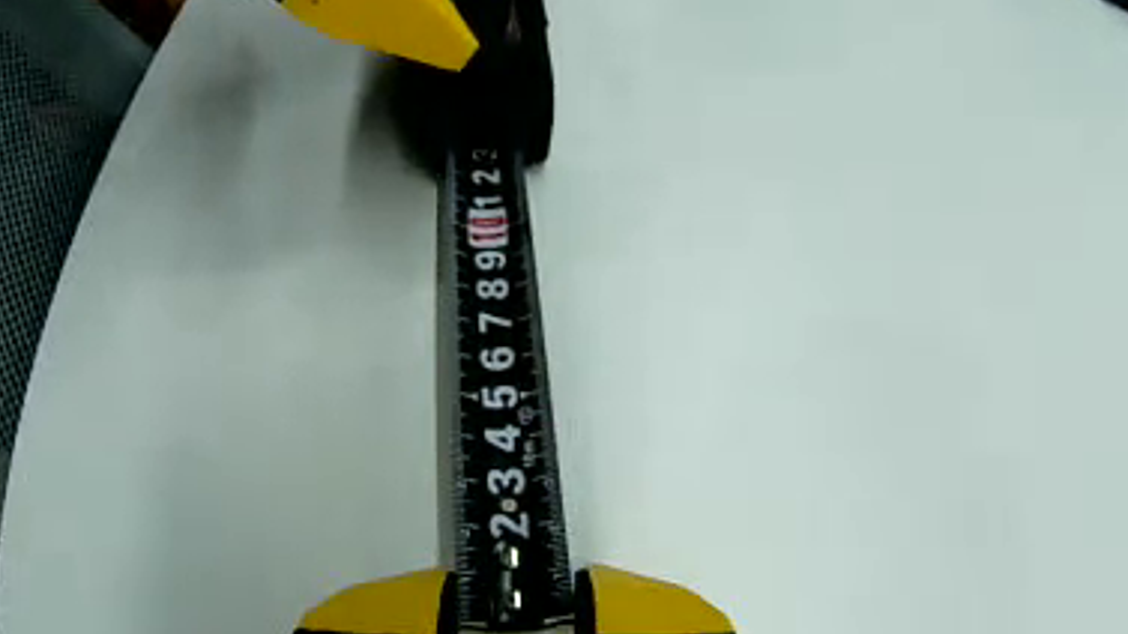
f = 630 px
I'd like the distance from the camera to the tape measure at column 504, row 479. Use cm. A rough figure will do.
12 centimeters
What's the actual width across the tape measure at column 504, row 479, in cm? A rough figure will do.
2 centimeters
